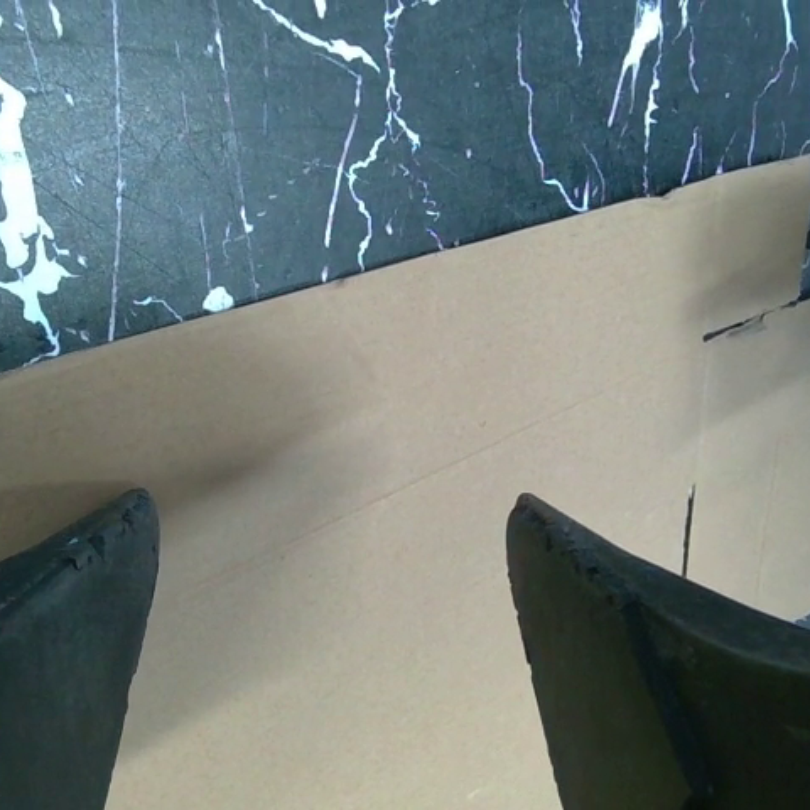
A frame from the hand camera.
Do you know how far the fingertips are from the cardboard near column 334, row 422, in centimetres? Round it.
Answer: 3 cm
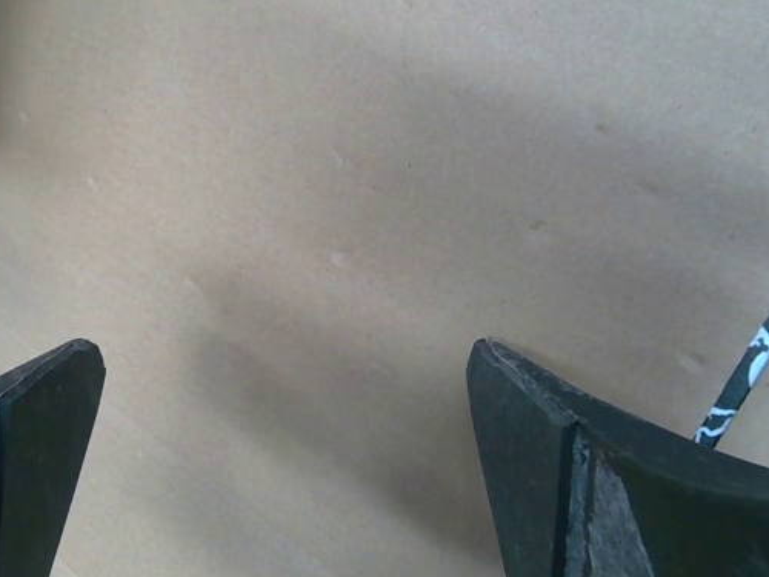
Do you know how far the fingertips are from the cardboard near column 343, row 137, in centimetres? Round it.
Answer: 6 cm
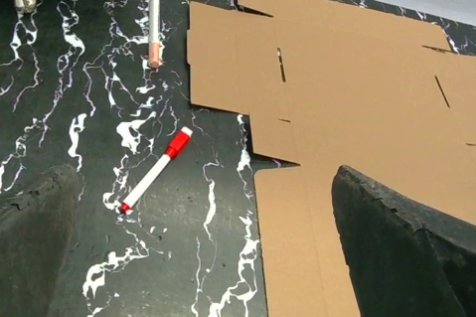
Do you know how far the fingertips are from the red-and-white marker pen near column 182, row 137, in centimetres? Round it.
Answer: 30 cm
